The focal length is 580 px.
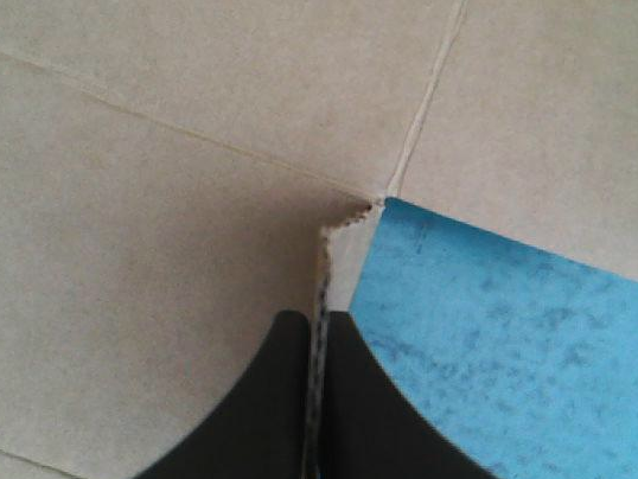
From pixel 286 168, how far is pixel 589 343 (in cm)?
12.3

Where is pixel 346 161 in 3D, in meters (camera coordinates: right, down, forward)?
(0.009, -0.025, 0.183)

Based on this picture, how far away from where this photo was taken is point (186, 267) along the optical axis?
0.603ft

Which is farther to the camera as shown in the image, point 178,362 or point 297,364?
point 178,362

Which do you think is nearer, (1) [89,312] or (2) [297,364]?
(2) [297,364]

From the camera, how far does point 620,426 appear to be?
214 mm

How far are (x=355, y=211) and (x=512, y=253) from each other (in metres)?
0.059

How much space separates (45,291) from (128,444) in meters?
0.054

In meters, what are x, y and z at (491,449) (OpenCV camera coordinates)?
(0.059, 0.072, 0.209)

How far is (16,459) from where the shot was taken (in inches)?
7.25

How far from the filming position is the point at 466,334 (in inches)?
8.05

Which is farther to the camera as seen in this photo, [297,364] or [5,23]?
[5,23]

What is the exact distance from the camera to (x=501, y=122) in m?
0.186

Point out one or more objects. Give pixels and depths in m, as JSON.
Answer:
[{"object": "cover", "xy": [522, 357], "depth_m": 0.208}]

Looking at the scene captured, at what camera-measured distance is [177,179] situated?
0.592 ft

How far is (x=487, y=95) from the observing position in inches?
7.28

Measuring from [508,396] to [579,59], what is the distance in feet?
0.376

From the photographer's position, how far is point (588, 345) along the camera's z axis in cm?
21.1
